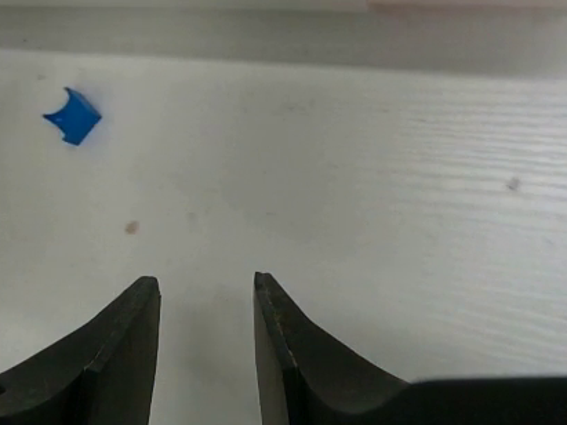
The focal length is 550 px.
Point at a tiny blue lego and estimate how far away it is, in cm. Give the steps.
Pixel: (76, 119)
Edges: (61, 130), (86, 101)
Apparent span = √((86 − 61)² + (130 − 101)²) = 38 px
Real span ≈ 1.6 cm
Depth = focal length × real span ÷ apparent span = 550 × 1.6 ÷ 38 = 23.2 cm
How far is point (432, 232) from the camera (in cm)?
16.9
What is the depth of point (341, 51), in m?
0.184
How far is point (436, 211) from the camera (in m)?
0.169
